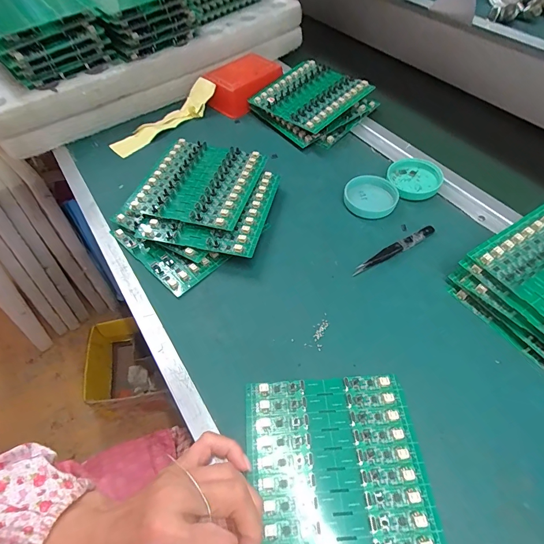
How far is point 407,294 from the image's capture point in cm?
35.9

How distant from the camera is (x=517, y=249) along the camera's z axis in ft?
1.080

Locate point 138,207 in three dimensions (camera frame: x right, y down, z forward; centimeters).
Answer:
(-15.5, -7.5, 40.2)

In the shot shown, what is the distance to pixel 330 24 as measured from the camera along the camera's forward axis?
27.47 inches

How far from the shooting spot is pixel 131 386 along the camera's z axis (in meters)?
1.056

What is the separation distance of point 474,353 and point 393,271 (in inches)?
4.30

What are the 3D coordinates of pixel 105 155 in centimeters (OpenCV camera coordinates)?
(-25.0, -17.5, 51.8)

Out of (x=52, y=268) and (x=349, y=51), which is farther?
(x=52, y=268)

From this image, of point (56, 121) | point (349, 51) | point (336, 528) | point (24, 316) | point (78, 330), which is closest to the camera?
point (336, 528)

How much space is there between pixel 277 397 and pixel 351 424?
2.55 inches

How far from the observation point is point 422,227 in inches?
15.89

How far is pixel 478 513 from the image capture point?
0.249m

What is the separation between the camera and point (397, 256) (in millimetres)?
384

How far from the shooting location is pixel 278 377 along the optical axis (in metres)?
0.311

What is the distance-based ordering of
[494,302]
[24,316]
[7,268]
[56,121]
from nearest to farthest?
[494,302] → [56,121] → [7,268] → [24,316]

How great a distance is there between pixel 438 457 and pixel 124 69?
0.638 meters

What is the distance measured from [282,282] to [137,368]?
2.844 ft

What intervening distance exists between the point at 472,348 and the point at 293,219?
23.3cm

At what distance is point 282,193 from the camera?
0.449m

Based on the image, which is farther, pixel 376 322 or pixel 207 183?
pixel 207 183

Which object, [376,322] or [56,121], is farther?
[56,121]

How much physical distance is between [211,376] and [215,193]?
0.211 meters

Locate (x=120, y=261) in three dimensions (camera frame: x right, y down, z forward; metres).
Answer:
(-0.172, -0.012, 0.394)
